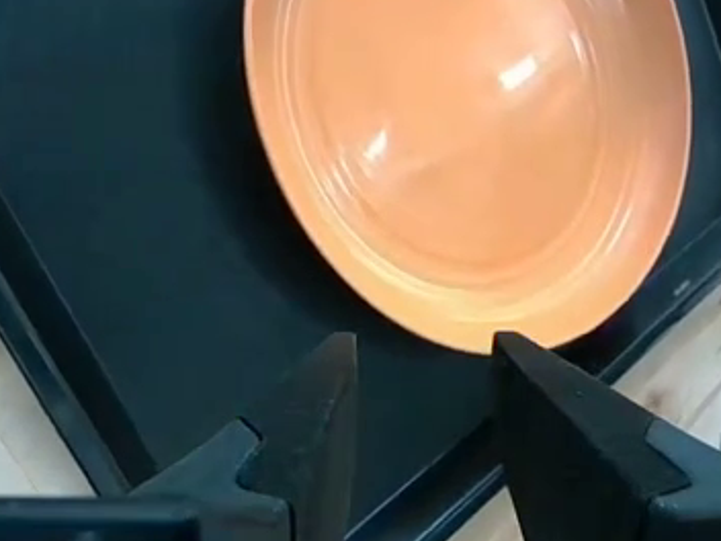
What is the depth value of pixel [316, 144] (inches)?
roughly 10.6 inches
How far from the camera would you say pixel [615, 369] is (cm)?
roughly 34.3 centimeters
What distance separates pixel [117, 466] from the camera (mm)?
roughly 235 millimeters
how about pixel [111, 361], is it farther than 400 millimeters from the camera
no
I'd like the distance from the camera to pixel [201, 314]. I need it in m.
roughly 0.261 meters
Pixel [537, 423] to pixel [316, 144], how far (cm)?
roughly 20.2 centimeters
